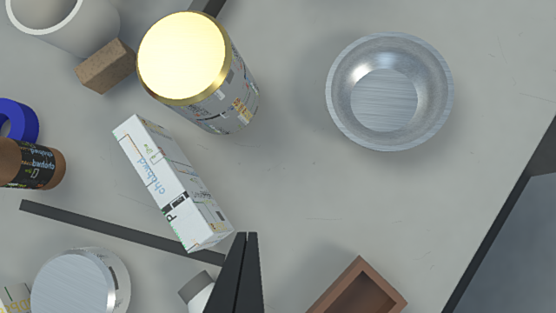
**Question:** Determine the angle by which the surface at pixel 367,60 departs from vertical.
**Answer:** ~49 deg

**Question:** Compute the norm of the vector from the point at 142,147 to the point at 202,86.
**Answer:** ~89 mm

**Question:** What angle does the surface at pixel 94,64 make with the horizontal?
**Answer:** ~0 deg

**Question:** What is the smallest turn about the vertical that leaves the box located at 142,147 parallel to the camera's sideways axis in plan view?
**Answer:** ~54 deg

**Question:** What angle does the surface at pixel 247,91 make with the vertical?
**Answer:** ~0 deg

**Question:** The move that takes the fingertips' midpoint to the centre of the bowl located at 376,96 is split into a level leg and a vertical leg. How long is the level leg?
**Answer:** ~140 mm

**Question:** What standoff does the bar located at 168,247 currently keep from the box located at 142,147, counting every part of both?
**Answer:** ~5 mm

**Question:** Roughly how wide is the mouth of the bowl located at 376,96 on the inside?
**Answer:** ~98 mm

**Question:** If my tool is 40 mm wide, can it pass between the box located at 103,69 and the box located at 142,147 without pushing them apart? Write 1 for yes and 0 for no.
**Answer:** 1

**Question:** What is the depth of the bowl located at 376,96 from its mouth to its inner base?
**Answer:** ~28 mm

